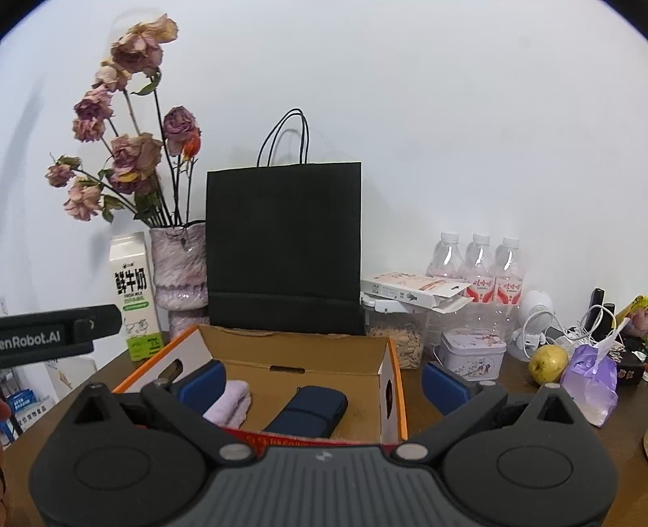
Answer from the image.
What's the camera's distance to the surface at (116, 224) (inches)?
23.3 in.
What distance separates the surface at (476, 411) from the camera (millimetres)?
70 mm.
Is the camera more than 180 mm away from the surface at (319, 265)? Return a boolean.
True
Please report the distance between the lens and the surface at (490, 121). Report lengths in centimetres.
43.2 cm.
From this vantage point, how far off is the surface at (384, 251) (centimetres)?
53.5 cm.
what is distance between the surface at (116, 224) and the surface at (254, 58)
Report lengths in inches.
19.5 in.
